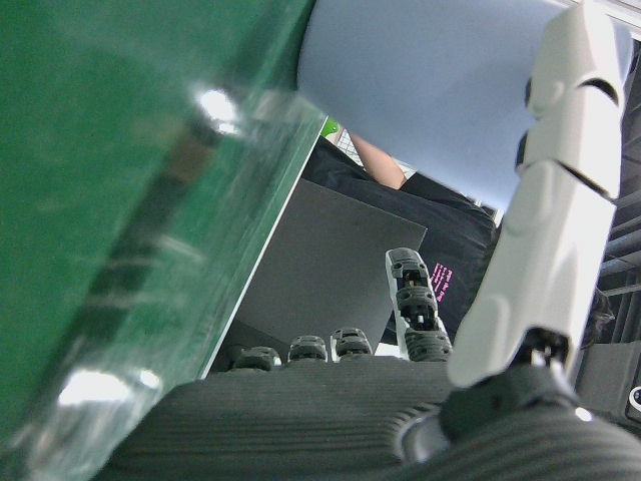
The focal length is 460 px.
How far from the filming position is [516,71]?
12.2 cm

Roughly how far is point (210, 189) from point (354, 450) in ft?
0.231

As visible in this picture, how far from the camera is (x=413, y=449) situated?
72mm

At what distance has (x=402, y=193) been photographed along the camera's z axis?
45.74 inches

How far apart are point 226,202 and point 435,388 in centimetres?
8.1

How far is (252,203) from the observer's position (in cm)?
19.0

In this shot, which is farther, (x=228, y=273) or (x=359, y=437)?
(x=228, y=273)

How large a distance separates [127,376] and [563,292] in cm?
10.0

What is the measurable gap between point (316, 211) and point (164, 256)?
0.503 m

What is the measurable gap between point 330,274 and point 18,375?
1.772 ft

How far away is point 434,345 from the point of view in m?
0.181

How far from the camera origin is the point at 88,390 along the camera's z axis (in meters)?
0.093

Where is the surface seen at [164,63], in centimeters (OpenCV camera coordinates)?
(-2.2, -2.5, 6.4)

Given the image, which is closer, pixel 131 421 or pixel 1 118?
pixel 1 118

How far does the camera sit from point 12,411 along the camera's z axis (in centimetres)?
6.7

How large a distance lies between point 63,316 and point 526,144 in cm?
8.3

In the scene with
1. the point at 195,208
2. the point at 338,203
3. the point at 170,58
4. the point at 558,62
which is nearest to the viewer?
the point at 170,58

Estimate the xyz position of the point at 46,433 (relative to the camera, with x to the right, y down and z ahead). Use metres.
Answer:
(-0.049, 0.034, 0.082)

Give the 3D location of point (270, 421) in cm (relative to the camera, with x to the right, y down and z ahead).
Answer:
(-0.8, 3.0, 7.7)

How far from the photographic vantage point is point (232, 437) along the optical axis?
75 millimetres

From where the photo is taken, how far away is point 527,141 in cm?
8.5

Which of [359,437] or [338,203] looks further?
[338,203]

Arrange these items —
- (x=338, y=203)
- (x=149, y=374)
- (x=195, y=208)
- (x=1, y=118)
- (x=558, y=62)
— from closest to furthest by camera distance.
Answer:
(x=1, y=118) < (x=558, y=62) < (x=195, y=208) < (x=149, y=374) < (x=338, y=203)
